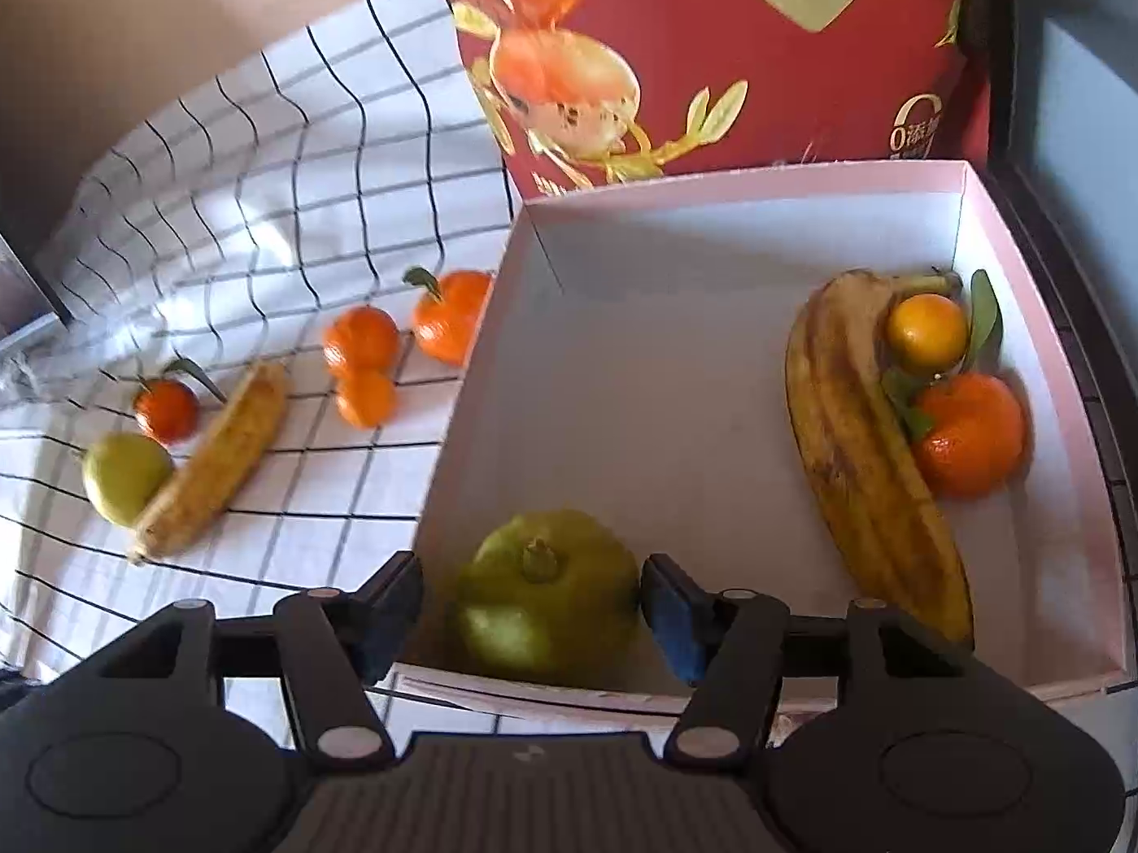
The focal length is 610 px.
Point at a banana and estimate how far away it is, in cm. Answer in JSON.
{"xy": [865, 459], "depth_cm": 16.7}
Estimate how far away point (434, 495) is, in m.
0.180
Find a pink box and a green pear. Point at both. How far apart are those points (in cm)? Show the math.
Pink box: at (1008, 267), depth ≈ 15.5 cm
Green pear: at (547, 589), depth ≈ 12.8 cm
Gap across the image ≈ 18.3 cm
Depth gap = 15.5 - 12.8 = 2.7 cm
Straight-line distance = sqrt(gap across the image^2 + depth gap^2) = sqrt(18.3^2 + 2.7^2) = 18.5 cm
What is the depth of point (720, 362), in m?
0.244
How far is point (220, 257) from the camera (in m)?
0.405
